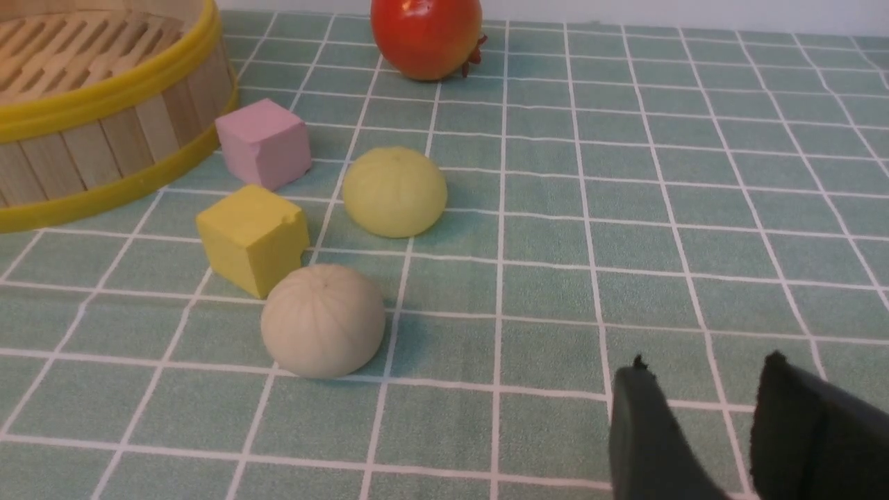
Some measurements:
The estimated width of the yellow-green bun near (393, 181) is 6 centimetres.
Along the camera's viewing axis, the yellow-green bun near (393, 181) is 32 centimetres out.
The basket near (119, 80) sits 33 centimetres from the camera.
